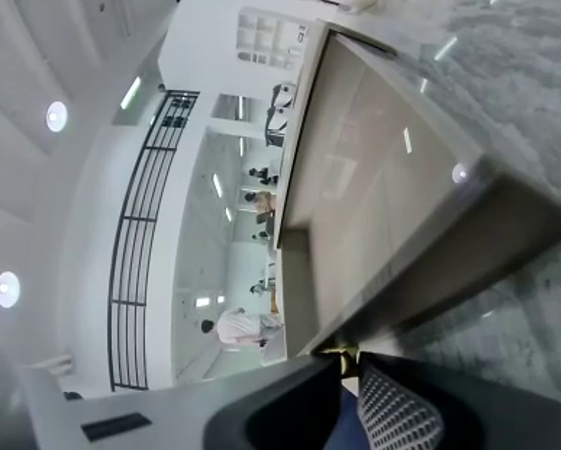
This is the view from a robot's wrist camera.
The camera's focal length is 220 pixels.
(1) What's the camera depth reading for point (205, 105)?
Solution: approximately 4.8 meters
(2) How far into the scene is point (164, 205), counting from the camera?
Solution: approximately 4.1 meters
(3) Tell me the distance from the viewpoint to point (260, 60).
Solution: approximately 3.8 meters
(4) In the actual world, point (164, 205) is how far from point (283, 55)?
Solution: approximately 3.4 meters
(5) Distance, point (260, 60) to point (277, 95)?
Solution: approximately 0.7 meters
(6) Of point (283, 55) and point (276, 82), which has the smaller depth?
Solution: point (283, 55)
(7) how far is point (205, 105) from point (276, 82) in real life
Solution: approximately 1.6 meters
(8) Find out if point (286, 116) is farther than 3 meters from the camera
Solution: yes
